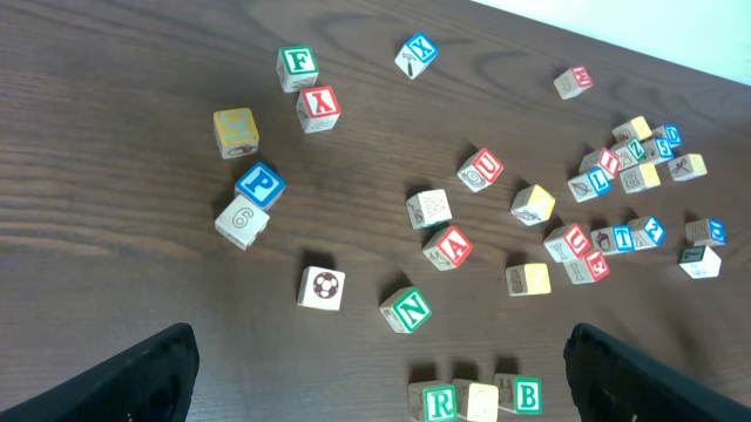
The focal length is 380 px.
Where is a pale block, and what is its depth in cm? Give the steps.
Location: (241, 218)
Endpoints: (228, 238), (254, 205)
Size in pixels = sqrt((254 - 228)^2 + (238 - 205)^2) = 42 px
Real size ≈ 3.2 cm
Depth = focal length * real size / size in pixels = 380 * 3.2 / 42 = 29.0 cm
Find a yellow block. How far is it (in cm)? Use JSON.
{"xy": [482, 401], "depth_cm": 32.9}
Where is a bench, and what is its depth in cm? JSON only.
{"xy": [141, 270], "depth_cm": 28.9}
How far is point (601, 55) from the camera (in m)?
0.577
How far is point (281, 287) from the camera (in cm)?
32.2
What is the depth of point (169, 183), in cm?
31.2
